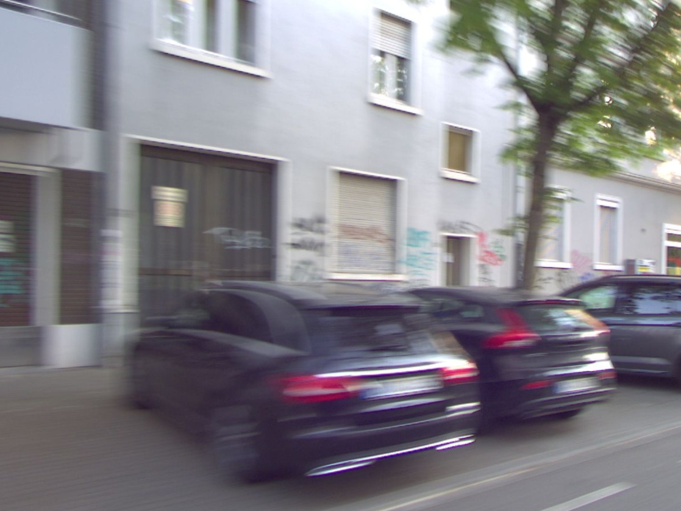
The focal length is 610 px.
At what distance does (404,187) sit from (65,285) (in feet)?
21.6

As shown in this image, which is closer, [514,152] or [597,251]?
[514,152]

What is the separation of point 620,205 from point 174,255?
13065 millimetres

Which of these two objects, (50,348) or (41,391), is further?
(50,348)

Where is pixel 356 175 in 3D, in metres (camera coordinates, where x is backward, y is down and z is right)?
(-12.40, -1.55, 0.36)

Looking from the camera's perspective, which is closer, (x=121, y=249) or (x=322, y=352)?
(x=322, y=352)

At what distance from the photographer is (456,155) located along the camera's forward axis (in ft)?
51.6

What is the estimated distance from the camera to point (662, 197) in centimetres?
1849

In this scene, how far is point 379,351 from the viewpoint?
415 cm

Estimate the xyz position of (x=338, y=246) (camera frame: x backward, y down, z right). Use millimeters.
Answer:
(-12090, -177, -11)

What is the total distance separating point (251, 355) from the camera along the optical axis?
4488 millimetres

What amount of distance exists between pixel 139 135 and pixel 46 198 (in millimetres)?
1635

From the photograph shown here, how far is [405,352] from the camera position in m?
4.34

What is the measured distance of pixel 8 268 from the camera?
917cm

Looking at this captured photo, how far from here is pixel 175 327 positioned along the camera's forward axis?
6.24 meters

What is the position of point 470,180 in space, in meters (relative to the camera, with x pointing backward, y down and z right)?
(-13.89, -1.69, 3.05)

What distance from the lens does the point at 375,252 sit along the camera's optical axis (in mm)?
12596

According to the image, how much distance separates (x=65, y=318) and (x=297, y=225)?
4.06 metres

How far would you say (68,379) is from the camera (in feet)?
28.2

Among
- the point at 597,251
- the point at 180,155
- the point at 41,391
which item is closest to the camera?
the point at 41,391

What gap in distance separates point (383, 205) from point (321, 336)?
877 centimetres

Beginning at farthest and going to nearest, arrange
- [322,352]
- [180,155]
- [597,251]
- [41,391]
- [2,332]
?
[597,251] → [180,155] → [2,332] → [41,391] → [322,352]

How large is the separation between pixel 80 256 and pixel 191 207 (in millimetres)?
1907
